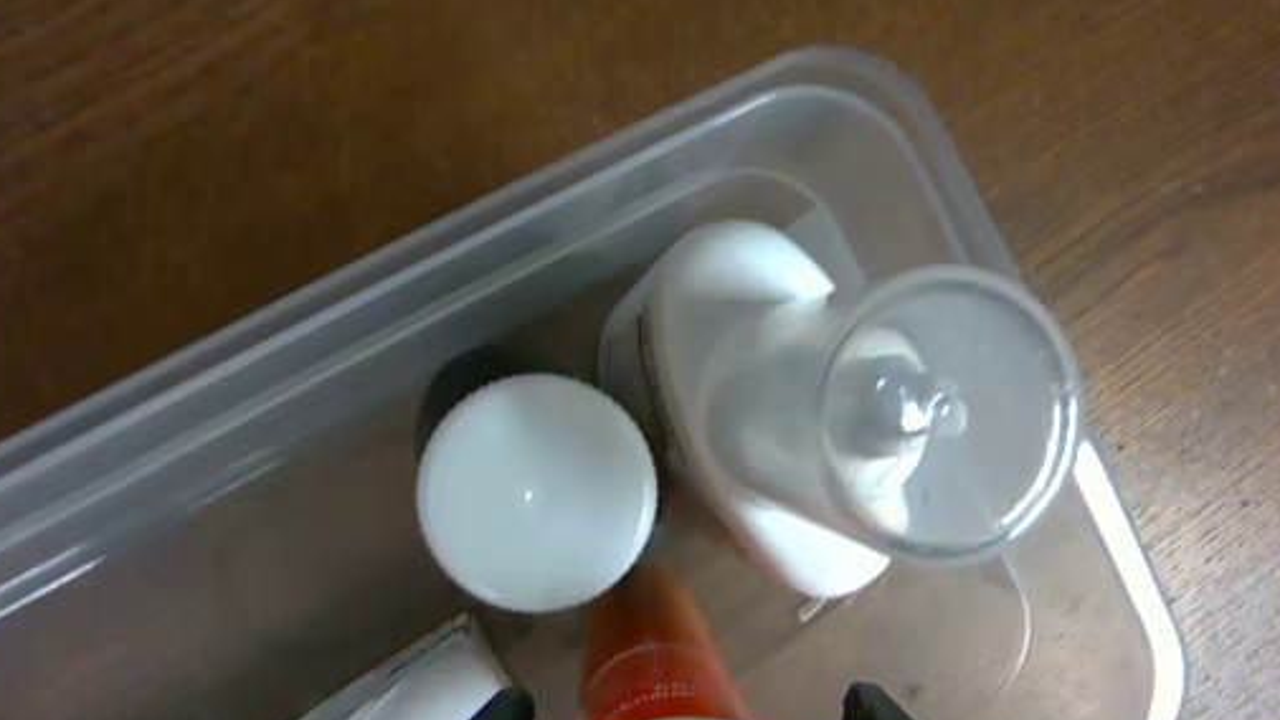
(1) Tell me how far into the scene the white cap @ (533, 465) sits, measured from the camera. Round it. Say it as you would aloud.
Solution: ten centimetres
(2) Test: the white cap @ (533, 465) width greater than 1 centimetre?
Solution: yes
